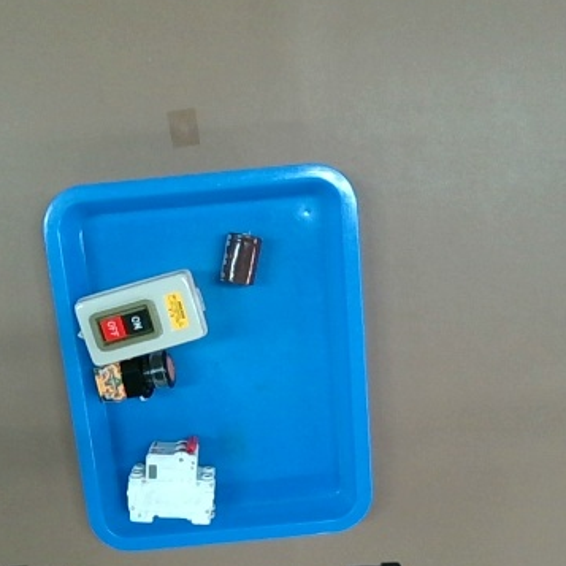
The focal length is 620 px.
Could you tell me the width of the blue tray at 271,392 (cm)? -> Somewhere near 26.1 cm.
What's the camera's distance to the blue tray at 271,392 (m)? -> It's about 0.574 m away.
